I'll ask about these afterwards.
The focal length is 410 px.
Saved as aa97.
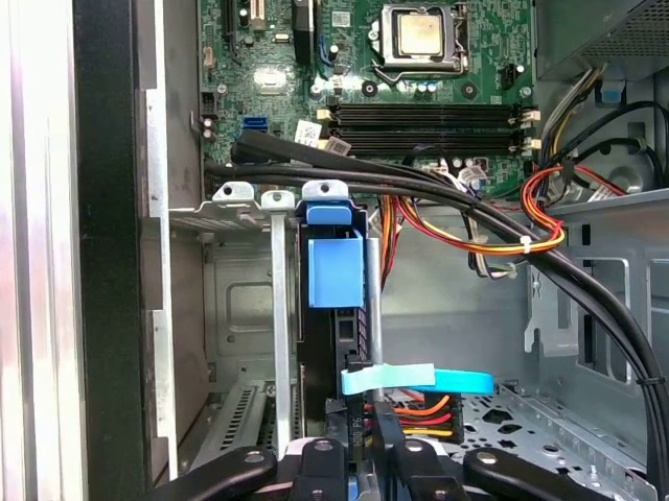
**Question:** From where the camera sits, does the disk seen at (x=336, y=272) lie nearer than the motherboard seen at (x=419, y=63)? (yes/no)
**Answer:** Yes

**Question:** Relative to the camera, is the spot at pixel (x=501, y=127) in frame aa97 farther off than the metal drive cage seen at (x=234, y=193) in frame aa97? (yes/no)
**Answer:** Yes

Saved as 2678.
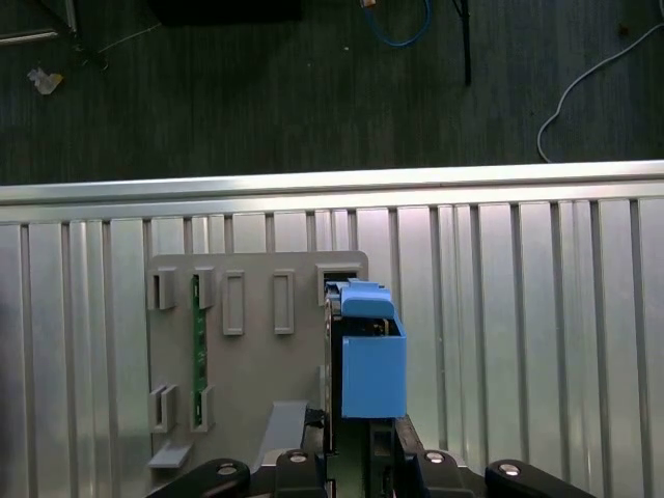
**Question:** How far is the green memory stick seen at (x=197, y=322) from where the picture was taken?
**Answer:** Depth: 36.5 centimetres.

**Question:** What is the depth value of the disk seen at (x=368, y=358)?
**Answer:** Somewhere near 12.2 centimetres.

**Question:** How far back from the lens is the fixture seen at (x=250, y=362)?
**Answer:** 38.4 centimetres or so.

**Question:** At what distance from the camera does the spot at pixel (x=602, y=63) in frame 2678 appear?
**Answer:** I'd estimate 124.5 centimetres.

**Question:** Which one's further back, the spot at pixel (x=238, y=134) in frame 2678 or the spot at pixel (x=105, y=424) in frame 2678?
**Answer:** The spot at pixel (x=238, y=134) in frame 2678.

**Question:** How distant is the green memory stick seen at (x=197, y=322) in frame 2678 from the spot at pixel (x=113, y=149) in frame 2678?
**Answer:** Looks like 106.2 centimetres.

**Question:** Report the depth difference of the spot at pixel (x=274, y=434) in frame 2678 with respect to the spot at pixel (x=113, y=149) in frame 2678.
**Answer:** That's about -89.6 centimetres.

